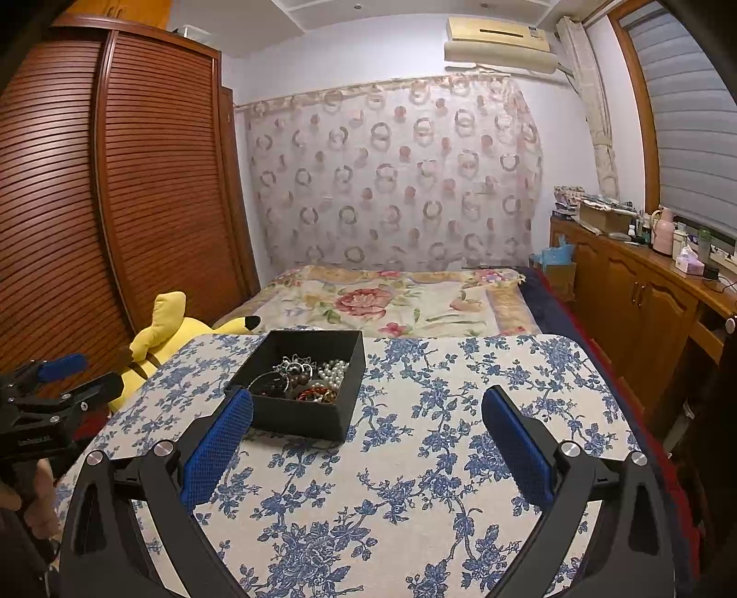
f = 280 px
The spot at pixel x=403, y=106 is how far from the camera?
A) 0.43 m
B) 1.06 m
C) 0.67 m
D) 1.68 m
D) 1.68 m
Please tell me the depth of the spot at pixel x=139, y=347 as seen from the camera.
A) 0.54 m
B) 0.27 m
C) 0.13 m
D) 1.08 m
A) 0.54 m
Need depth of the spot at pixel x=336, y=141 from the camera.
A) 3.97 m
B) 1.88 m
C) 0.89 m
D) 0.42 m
B) 1.88 m
